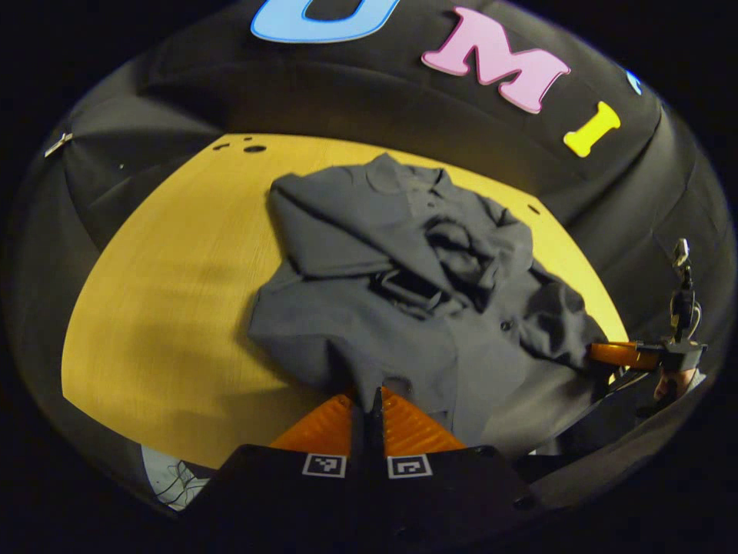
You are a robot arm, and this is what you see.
In this image, the depth of the surface at (396, 181) is roughly 46.2cm.
From the viewpoint of this photo, the surface at (464, 318) is 26.1cm away.
Checking the surface at (357, 256) against the surface at (316, 123), the farther from the camera turns out to be the surface at (316, 123).
From the camera, the surface at (551, 262) is more distant than the surface at (201, 170) by 10.0cm.
From the viewpoint of this photo, the surface at (222, 188) is 34.4cm away.
The surface at (316, 123) lies at a distance from the surface at (357, 256) of about 51.1cm.
